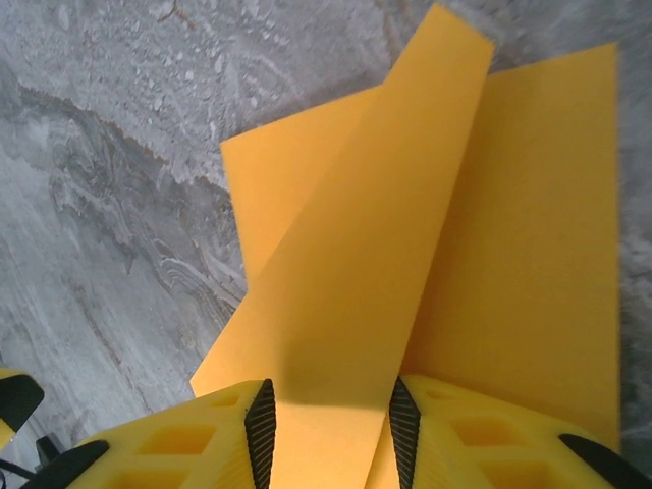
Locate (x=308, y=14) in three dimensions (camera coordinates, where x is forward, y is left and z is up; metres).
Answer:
(0.091, 0.004, 0.053)

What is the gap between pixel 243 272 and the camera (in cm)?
12.8

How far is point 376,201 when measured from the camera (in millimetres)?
79

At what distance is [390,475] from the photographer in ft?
0.325

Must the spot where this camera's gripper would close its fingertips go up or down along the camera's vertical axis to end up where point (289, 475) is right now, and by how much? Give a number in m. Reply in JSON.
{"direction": "down", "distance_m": 0.027}

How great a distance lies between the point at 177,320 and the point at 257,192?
8.2 centimetres

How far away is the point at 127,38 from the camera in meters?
0.143

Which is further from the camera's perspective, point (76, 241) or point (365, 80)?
point (76, 241)

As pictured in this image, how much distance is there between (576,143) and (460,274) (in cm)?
3.0

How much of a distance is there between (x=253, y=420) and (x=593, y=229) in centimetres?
6.7

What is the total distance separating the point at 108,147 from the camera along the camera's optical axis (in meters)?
0.173

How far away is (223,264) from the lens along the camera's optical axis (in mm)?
135

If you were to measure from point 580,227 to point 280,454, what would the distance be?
90 millimetres

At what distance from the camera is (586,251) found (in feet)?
0.213

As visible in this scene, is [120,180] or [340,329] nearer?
[340,329]

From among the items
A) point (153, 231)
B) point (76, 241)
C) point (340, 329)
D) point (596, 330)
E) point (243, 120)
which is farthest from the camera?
point (76, 241)

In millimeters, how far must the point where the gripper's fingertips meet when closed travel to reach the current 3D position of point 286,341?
16

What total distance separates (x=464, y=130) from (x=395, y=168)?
14 millimetres

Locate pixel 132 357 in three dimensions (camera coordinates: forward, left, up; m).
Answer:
(0.208, 0.102, -0.059)

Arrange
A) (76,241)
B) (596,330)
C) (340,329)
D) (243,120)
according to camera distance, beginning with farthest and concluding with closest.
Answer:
(76,241), (243,120), (340,329), (596,330)

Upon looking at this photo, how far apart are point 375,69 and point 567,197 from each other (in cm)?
4.5

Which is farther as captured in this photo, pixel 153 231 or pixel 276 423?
pixel 153 231

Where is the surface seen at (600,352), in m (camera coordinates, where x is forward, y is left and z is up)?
(0.067, -0.046, -0.018)

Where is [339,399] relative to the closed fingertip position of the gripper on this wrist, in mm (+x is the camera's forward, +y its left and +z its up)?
(0, -2, -1)

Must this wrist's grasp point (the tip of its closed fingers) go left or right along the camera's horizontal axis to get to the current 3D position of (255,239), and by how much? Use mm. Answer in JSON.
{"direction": "left", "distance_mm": 22}

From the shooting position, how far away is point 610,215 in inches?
2.45

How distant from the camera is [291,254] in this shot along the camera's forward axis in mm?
90
